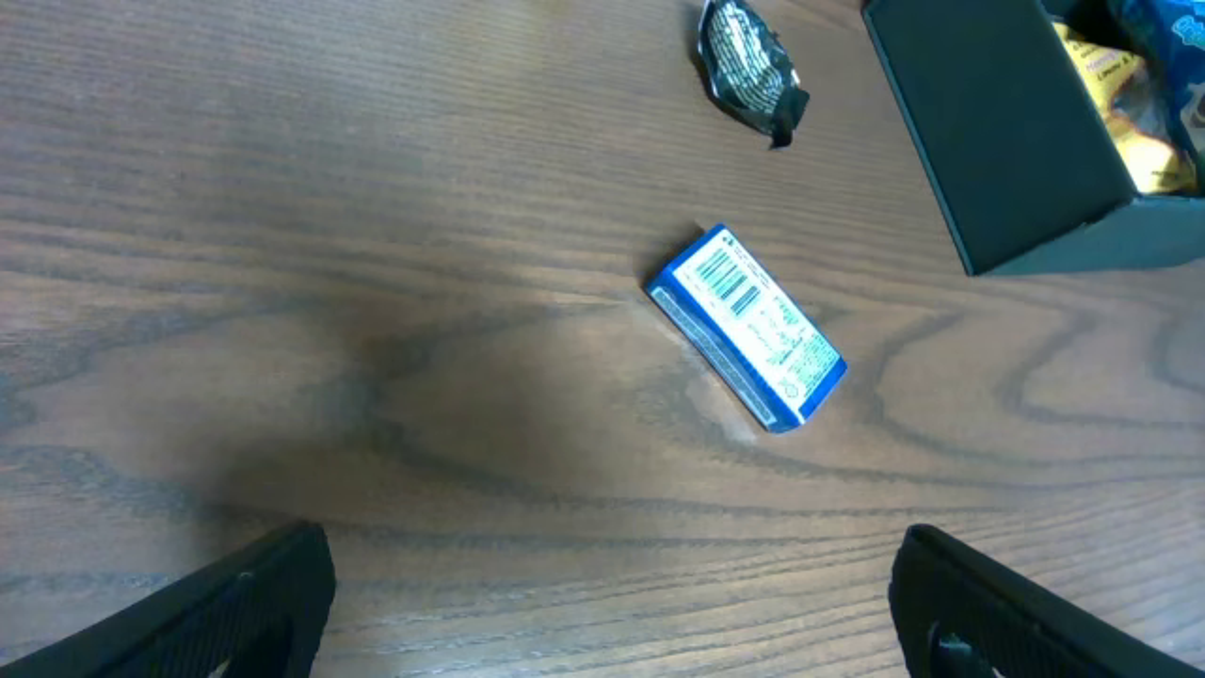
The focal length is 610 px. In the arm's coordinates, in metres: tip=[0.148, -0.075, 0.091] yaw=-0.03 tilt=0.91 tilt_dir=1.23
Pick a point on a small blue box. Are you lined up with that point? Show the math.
Small blue box: at (750, 330)
Where the gripper would land if it went straight down: (474, 572)
Offset right in the picture ≈ 0.088 m
Offset up in the picture ≈ 0.085 m
Picture right, in the arm's axes = (cos(yaw), sin(yaw)) = (cos(-0.03), sin(-0.03)) = (1.000, -0.030)
Picture up, in the arm's axes = (-sin(yaw), cos(yaw)) = (0.030, 1.000)
Move = offset right × picture right + offset up × picture up = 0.088 × (1.000, -0.030) + 0.085 × (0.030, 1.000) = (0.091, 0.082) m
New position = tip + move = (0.148, -0.075) + (0.091, 0.082) = (0.239, 0.007) m
Length of the move = √(0.091² + 0.082²) = 0.122 m
Lined up (within 0.02 m)? 0.122 ≥ 0.02, so no
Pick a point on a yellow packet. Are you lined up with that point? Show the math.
Yellow packet: at (1111, 66)
Where the gripper would land if it went straight down: (474, 572)
Offset right in the picture ≈ 0.340 m
Offset up in the picture ≈ 0.286 m
Picture right, in the arm's axes = (cos(yaw), sin(yaw)) = (cos(-0.03), sin(-0.03)) = (1.000, -0.030)
Picture up, in the arm's axes = (-sin(yaw), cos(yaw)) = (0.030, 1.000)
Move = offset right × picture right + offset up × picture up = 0.340 × (1.000, -0.030) + 0.286 × (0.030, 1.000) = (0.349, 0.276) m
New position = tip + move = (0.148, -0.075) + (0.349, 0.276) = (0.497, 0.201) m
Length of the move = √(0.349² + 0.276²) = 0.445 m
Lined up (within 0.02 m)? 0.445 ≥ 0.02, so no
